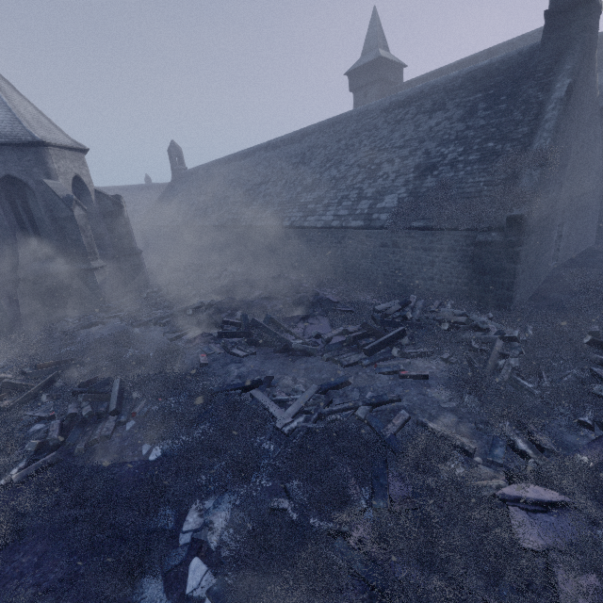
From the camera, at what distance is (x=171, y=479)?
490 centimetres

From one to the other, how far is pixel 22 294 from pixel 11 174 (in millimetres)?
4887

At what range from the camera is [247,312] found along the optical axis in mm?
11742

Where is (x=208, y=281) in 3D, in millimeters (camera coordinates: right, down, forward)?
(-5574, -1217, 18109)

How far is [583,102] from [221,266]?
19.7 metres

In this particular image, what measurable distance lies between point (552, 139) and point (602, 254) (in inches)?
380

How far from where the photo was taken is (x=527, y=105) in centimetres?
1079

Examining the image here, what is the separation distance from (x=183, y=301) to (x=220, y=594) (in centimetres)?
1167

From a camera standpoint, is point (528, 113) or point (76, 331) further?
point (76, 331)

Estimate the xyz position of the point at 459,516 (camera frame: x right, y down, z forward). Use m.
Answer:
(2.06, 2.82, 3.94)

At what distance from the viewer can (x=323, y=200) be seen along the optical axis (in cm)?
1594

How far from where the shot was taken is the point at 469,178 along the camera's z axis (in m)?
10.8

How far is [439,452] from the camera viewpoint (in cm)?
480

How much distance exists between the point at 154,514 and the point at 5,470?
3.58 meters

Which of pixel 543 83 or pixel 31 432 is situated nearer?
pixel 31 432

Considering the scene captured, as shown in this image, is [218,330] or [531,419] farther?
[218,330]

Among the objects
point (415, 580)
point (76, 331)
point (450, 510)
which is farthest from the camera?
point (76, 331)

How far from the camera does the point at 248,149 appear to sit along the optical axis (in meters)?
28.5

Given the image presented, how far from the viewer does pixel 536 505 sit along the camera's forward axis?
3.94 meters

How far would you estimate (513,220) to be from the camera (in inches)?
340

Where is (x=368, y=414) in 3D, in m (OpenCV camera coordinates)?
(1.35, 2.25, 6.04)

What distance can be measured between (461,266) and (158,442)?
10.4 metres

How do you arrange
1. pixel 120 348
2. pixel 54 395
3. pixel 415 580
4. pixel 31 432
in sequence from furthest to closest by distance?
pixel 120 348, pixel 54 395, pixel 31 432, pixel 415 580
